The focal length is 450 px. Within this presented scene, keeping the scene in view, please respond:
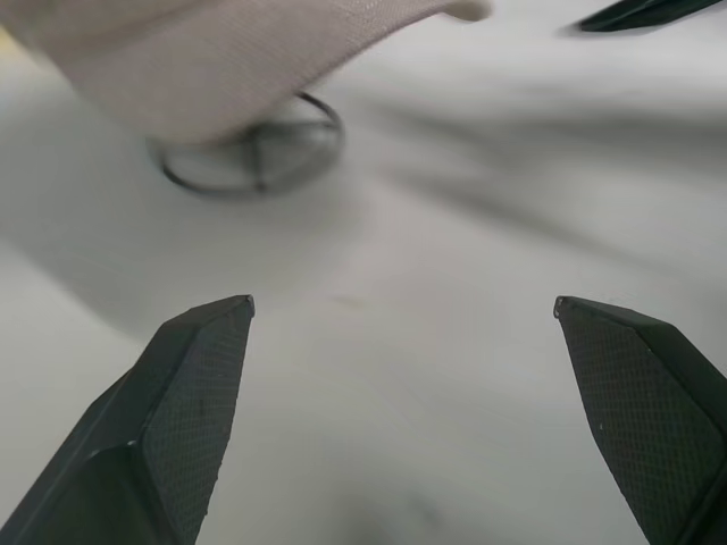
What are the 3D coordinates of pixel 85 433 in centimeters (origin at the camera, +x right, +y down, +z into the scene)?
(-3.6, 2.1, 5.7)

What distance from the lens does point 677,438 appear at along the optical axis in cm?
6.4

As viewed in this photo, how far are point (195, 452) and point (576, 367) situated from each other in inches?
3.02

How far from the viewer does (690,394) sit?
62mm

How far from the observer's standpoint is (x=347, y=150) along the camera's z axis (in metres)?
0.309

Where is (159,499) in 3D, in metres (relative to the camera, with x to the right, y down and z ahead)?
(-0.027, 0.030, 0.059)

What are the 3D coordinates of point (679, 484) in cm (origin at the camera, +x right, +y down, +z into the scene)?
(4.5, 3.0, 6.3)

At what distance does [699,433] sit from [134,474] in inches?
2.93

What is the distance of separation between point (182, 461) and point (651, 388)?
0.073 metres

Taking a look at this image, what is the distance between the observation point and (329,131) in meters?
0.324

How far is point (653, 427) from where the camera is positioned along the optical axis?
0.227ft

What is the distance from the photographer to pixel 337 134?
1.054 feet

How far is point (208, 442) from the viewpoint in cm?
7.4

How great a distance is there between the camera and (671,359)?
68 millimetres

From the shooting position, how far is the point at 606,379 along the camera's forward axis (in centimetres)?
8.3
